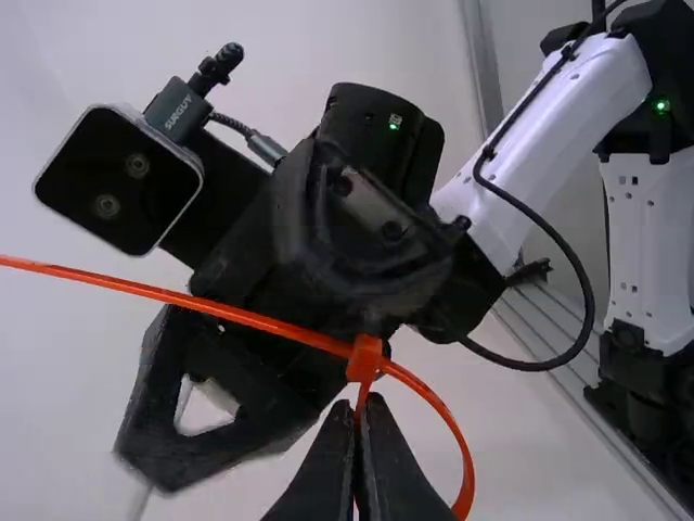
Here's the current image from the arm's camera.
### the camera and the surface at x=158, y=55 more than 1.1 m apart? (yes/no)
no

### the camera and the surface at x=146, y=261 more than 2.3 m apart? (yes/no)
no

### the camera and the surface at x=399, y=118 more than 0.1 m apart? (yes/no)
yes

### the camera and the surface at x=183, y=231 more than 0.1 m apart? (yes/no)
yes

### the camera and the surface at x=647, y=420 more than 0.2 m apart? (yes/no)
yes

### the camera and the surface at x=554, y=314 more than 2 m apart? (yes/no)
no

